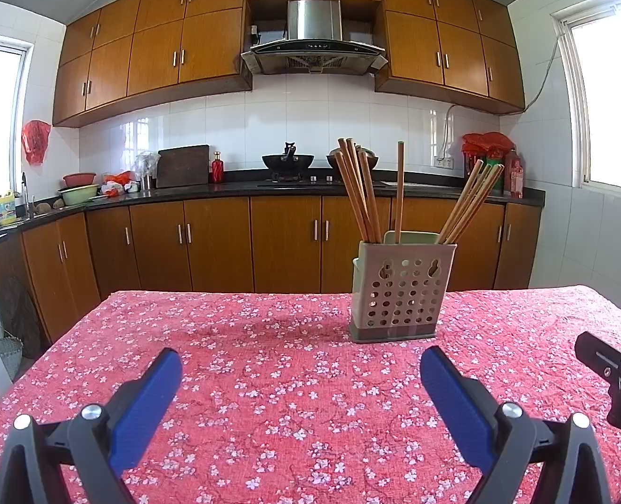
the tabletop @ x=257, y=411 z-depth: 249 mm
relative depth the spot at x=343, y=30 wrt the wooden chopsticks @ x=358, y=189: 1387 mm
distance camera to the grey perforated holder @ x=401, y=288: 352 mm
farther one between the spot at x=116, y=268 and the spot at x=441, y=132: the spot at x=441, y=132
